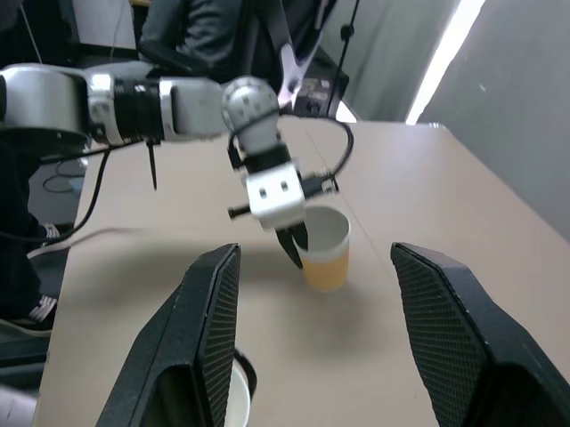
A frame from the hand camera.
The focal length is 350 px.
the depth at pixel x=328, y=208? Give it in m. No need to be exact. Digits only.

0.41

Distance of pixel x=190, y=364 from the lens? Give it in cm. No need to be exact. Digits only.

6

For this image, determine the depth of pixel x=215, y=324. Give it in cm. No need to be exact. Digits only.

7

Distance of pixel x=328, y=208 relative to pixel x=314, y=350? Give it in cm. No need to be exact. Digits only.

16

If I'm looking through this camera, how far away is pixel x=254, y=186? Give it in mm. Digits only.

310

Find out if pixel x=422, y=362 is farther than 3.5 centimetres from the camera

Yes

